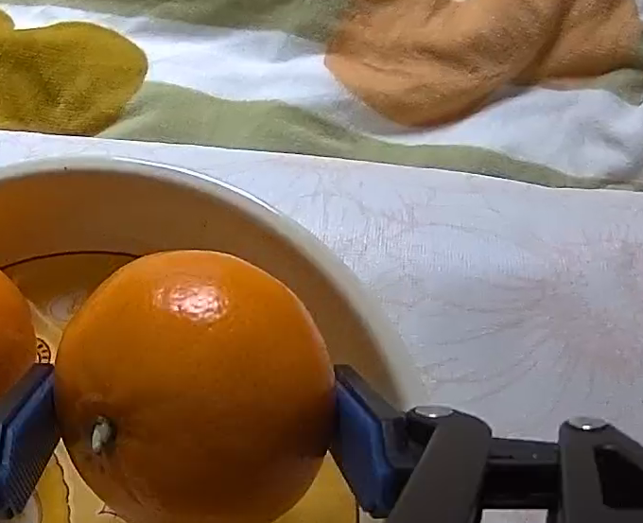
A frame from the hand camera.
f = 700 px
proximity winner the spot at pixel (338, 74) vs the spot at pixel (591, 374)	The spot at pixel (591, 374).
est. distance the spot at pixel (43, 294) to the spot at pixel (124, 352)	0.10 m.
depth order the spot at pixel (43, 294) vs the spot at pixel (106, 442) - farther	The spot at pixel (43, 294).
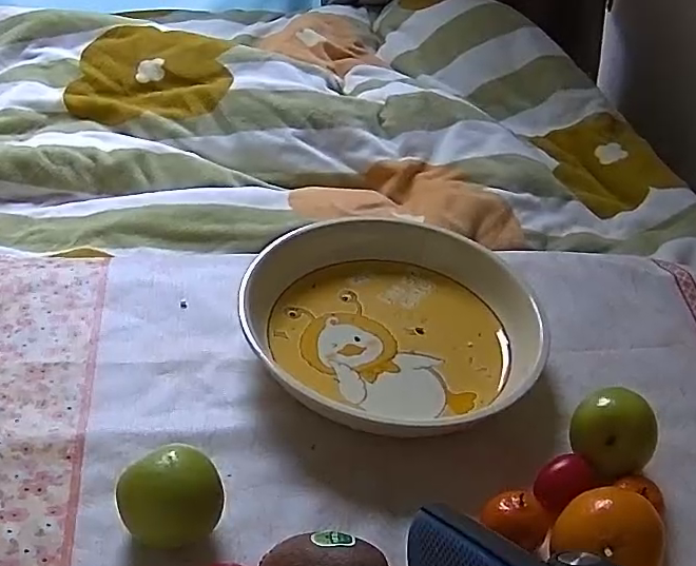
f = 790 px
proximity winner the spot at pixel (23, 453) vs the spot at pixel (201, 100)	The spot at pixel (23, 453).
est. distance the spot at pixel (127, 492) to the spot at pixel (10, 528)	0.08 m.
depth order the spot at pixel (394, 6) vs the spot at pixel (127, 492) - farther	The spot at pixel (394, 6).
